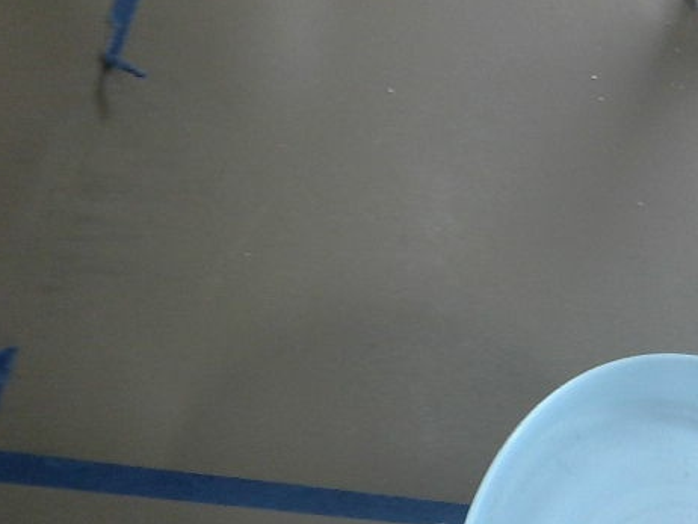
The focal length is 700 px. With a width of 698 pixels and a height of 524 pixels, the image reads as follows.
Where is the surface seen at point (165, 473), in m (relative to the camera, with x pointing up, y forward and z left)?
(-0.070, 0.232, 0.060)

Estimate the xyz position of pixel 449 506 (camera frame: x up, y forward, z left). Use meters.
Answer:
(-0.090, 0.253, -0.037)

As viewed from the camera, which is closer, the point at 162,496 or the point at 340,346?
the point at 162,496

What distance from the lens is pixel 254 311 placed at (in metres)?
0.268

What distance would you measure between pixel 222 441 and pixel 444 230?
134 millimetres

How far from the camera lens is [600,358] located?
0.304 metres

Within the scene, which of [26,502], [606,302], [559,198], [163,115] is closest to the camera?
[26,502]

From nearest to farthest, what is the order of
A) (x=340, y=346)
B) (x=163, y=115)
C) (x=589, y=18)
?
(x=340, y=346), (x=163, y=115), (x=589, y=18)

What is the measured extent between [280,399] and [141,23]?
6.99 inches

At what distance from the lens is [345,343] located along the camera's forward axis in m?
0.272

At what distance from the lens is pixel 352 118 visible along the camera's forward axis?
12.87 inches

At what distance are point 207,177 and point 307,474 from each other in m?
0.125

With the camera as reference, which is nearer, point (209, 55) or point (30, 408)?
point (30, 408)

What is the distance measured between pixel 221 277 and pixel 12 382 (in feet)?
0.257

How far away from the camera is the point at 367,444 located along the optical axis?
25.6 cm

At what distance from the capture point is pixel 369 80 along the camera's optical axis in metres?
0.341

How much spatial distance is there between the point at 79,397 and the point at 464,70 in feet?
0.796

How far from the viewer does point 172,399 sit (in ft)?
0.800

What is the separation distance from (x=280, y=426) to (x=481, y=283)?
4.33 inches

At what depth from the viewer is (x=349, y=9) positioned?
14.17 inches

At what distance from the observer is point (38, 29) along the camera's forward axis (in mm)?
300

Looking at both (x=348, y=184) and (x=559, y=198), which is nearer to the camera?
(x=348, y=184)

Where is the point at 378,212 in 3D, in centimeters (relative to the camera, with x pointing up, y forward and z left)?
(2.2, 30.6, -1.3)
